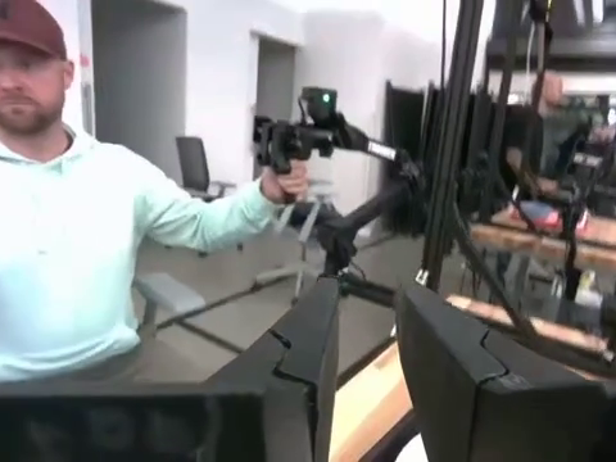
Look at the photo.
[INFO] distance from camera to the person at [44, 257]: 2.8 feet
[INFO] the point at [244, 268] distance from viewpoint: 11.3 feet
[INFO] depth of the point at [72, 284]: 2.9 feet
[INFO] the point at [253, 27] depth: 13.8 feet
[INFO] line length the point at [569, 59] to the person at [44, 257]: 16.3 feet
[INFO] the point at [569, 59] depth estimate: 13.6 feet
